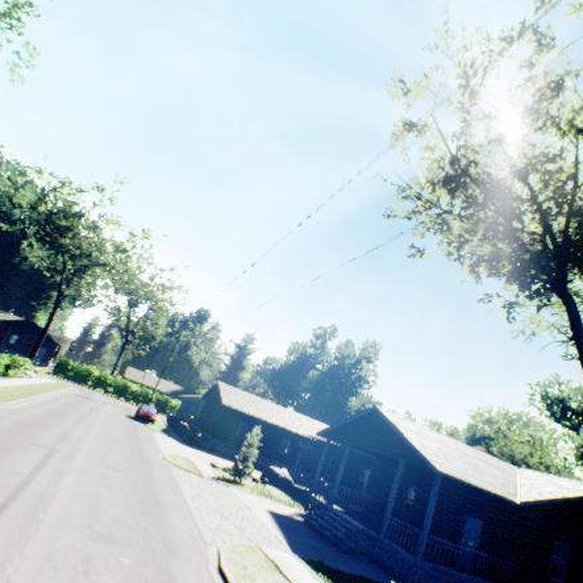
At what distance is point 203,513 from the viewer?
1508 cm

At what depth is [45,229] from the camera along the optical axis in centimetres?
4908

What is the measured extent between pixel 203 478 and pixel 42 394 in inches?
716

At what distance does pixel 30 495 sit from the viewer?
10624 millimetres

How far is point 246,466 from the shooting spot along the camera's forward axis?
2634 centimetres

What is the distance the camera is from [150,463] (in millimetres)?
21137

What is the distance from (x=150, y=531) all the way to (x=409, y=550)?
12.1 m

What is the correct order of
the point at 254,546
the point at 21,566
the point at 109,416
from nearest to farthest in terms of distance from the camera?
the point at 21,566 → the point at 254,546 → the point at 109,416

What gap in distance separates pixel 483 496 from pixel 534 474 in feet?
16.2

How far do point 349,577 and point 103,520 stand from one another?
8614mm

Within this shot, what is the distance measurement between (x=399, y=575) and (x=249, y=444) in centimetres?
1282

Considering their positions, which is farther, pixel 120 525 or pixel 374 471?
pixel 374 471

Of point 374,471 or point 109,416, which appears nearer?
point 374,471

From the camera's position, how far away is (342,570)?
14.6 metres

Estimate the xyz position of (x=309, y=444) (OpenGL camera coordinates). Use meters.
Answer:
(1.75, -14.29, -38.46)

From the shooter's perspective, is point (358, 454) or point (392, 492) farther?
point (358, 454)

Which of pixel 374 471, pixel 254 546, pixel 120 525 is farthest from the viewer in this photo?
pixel 374 471

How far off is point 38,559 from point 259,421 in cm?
3666

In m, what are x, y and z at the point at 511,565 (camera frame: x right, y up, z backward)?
(9.35, -11.67, -17.24)

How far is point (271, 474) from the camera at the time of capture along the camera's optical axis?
3161cm

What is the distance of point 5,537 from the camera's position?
7.97m

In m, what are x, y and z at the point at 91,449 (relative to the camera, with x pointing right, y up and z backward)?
(-9.21, -7.34, -19.25)

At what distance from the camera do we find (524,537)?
17675 millimetres
